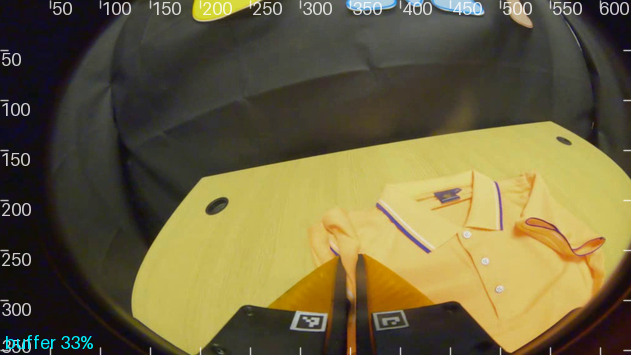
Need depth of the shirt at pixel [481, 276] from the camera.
116 mm

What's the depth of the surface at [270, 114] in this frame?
458 mm

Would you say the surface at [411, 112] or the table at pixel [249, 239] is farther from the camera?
the surface at [411, 112]

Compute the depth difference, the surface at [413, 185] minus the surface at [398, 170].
-69 mm

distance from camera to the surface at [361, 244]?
192 mm

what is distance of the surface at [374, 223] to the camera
218 mm

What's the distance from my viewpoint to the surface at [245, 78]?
410 mm

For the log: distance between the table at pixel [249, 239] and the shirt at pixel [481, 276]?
289 mm

